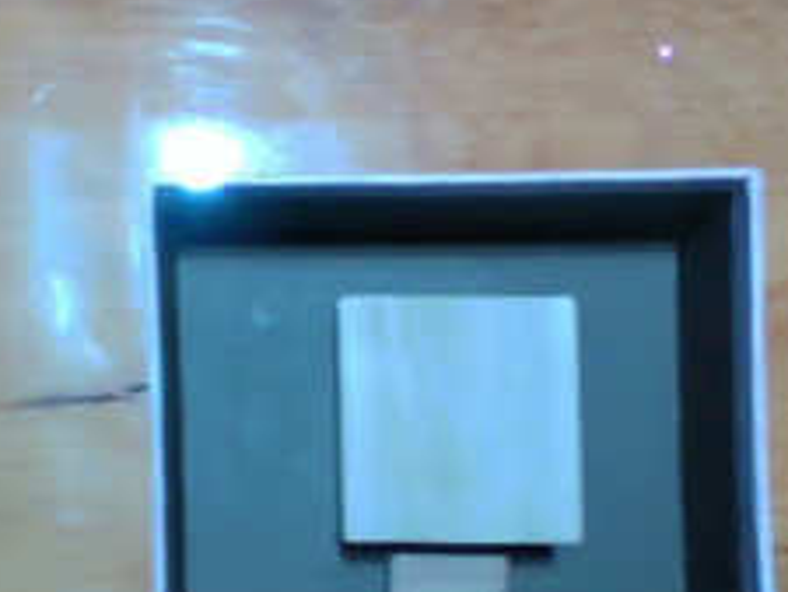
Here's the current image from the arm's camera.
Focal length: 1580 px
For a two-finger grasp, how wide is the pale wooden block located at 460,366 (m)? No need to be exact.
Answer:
0.06 m.
